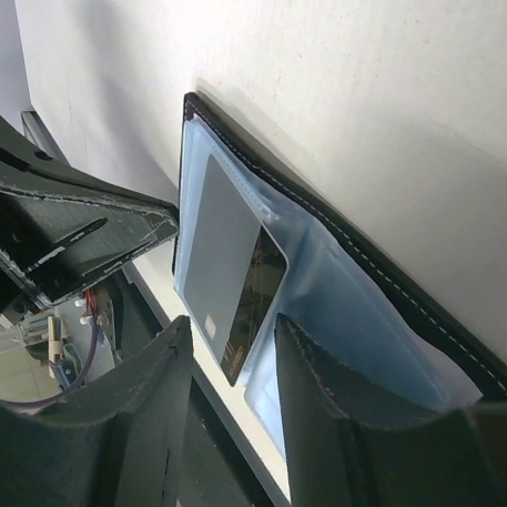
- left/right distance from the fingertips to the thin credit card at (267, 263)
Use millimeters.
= 11 right
